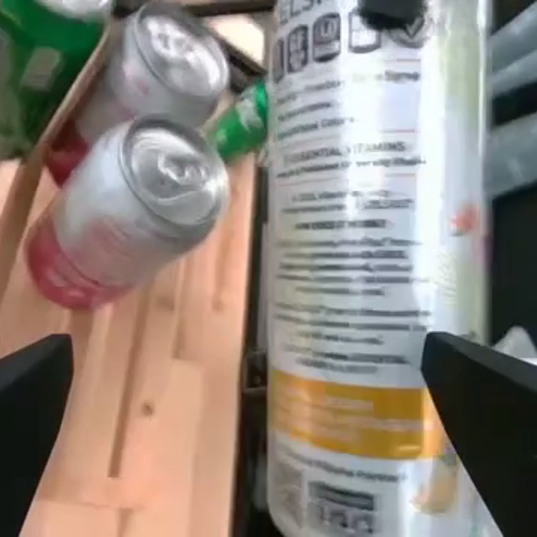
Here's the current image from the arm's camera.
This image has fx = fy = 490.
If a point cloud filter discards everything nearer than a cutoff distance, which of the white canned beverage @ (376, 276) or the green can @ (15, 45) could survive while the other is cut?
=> the green can
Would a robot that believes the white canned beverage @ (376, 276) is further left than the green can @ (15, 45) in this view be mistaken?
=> yes
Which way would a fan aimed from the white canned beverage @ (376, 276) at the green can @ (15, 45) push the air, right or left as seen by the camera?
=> left
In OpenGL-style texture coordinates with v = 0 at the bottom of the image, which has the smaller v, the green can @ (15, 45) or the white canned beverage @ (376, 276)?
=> the white canned beverage
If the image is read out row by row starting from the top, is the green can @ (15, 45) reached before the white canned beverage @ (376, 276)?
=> yes
